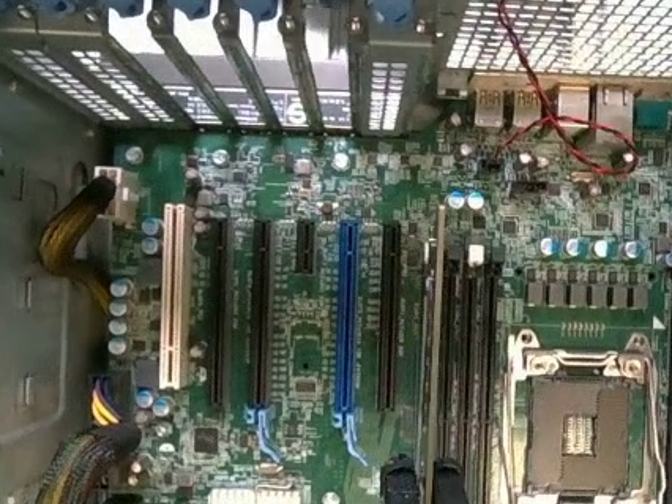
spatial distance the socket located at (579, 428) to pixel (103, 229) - 25.1 centimetres
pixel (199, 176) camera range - 30.9 centimetres
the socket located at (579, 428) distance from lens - 29.2 centimetres
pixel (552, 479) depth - 28.9 centimetres
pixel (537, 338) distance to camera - 29.7 centimetres
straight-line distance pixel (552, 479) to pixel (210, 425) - 17.0 centimetres
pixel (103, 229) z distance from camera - 30.6 centimetres
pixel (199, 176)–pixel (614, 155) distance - 20.2 centimetres
